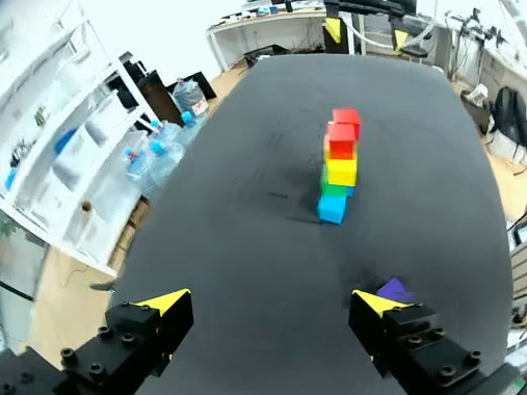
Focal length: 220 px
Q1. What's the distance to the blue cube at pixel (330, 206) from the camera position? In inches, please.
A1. The depth is 11.0 in.

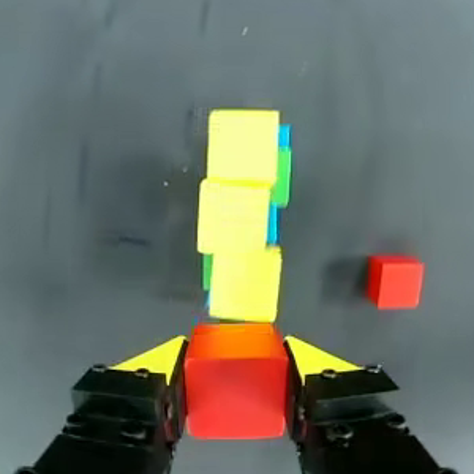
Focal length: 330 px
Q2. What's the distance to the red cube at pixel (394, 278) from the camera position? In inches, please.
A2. The depth is 7.7 in.

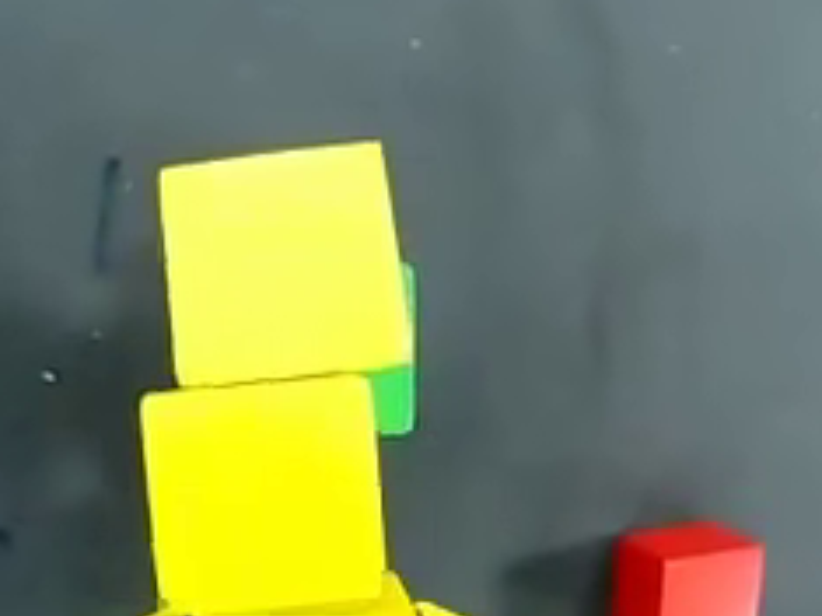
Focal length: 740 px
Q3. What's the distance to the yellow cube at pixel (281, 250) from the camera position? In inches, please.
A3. The depth is 3.8 in.

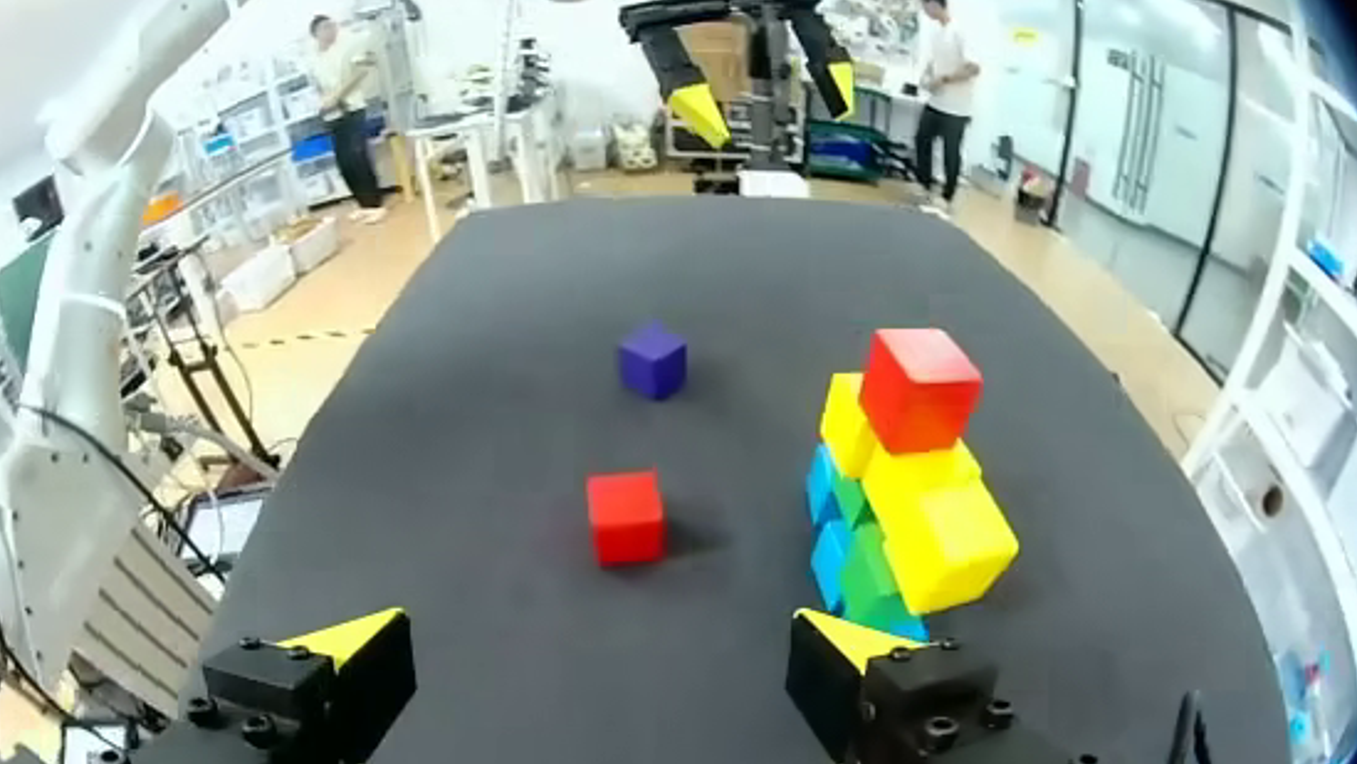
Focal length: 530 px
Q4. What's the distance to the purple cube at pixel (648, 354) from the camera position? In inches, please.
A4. The depth is 12.0 in.

